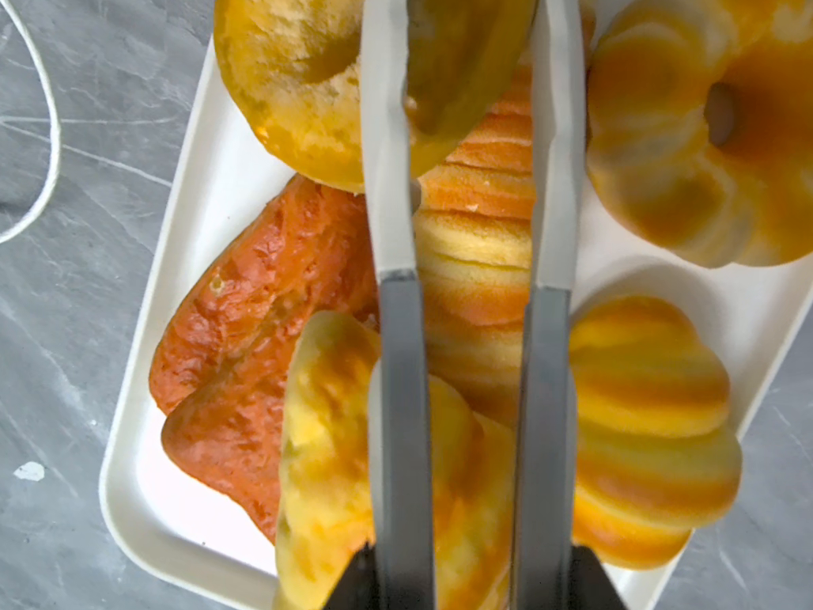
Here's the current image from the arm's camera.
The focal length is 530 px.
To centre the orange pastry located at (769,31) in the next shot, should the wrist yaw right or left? Right
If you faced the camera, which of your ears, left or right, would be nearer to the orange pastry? Left
